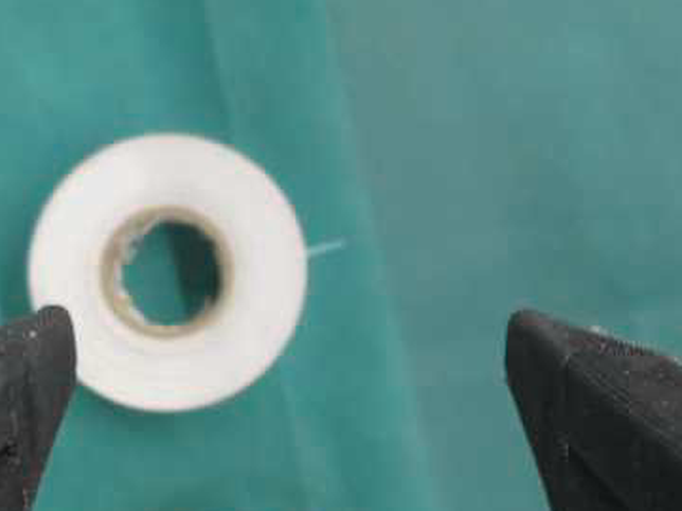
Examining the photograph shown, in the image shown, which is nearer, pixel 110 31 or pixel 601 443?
pixel 601 443

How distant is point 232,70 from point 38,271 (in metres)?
0.083

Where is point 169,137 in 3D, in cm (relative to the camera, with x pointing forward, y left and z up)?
(34.1, 4.9, 3.4)

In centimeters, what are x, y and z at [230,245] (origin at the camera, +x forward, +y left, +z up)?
(33.9, 3.1, 0.3)

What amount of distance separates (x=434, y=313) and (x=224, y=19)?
10.9cm

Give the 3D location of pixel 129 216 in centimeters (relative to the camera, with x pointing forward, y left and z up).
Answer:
(33.9, 6.0, 1.1)

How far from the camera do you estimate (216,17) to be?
0.362 metres

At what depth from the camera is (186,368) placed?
1.103ft

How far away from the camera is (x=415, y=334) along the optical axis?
1.192 feet

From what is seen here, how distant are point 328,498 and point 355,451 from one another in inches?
0.63

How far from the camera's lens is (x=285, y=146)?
360 millimetres

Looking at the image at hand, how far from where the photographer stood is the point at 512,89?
372 mm

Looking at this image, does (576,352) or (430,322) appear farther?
(430,322)

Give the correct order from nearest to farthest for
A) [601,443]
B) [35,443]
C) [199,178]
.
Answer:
1. [601,443]
2. [35,443]
3. [199,178]

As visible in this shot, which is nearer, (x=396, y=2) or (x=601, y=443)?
(x=601, y=443)

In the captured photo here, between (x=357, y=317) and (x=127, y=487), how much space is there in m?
0.085

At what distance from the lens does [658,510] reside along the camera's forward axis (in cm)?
10.5

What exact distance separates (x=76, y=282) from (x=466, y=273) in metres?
0.116

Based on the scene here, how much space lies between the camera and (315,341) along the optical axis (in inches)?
14.12

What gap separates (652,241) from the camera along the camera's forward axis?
1.225 ft

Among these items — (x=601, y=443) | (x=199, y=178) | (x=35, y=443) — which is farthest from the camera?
(x=199, y=178)

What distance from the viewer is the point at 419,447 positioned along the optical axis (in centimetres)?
36.0

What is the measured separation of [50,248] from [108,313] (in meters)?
0.025
